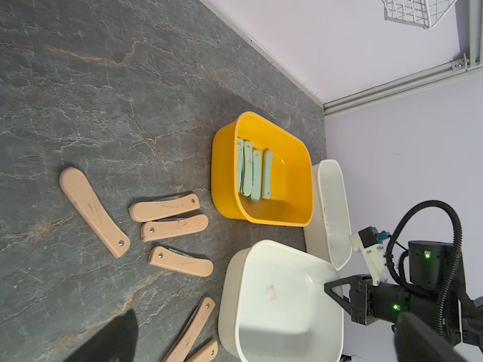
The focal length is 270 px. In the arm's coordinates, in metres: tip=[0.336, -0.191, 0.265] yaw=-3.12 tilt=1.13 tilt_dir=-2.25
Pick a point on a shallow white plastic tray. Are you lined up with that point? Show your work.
Shallow white plastic tray: at (279, 320)
Going straight down, the gripper lands at: (33, 292)
Error right in the picture ~ 0.359 m
Error up in the picture ~ -0.067 m
Picture right, in the arm's axes = (cos(yaw), sin(yaw)) = (cos(-3.12), sin(-3.12)) = (-1.000, -0.022)
Picture up, in the arm's axes = (-sin(yaw), cos(yaw)) = (0.022, -1.000)
Move = error right * picture right + error up * picture up = 0.359 * (-1.000, -0.022) + (-0.067) * (0.022, -1.000) = (-0.360, 0.059) m
Target = tip + move = (0.336, -0.191) + (-0.360, 0.059) = (-0.024, -0.132) m
Distance to move = sqrt((-0.360)**2 + 0.059**2) = 0.365 m
Lined up (within 0.02 m)? 0.365 >= 0.02, so no
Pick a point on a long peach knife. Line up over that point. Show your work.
Long peach knife: at (174, 358)
Going straight down, the gripper lands at: (33, 292)
Error right in the picture ~ 0.152 m
Error up in the picture ~ -0.080 m
Picture right, in the arm's axes = (cos(yaw), sin(yaw)) = (cos(-3.12), sin(-3.12)) = (-1.000, -0.022)
Picture up, in the arm's axes = (-sin(yaw), cos(yaw)) = (0.022, -1.000)
Move = error right * picture right + error up * picture up = 0.152 * (-1.000, -0.022) + (-0.080) * (0.022, -1.000) = (-0.154, 0.077) m
Target = tip + move = (0.336, -0.191) + (-0.154, 0.077) = (0.182, -0.114) m
Distance to move = sqrt((-0.154)**2 + 0.077**2) = 0.172 m
Lined up before the move (within 0.02 m)? 0.172 >= 0.02, so no
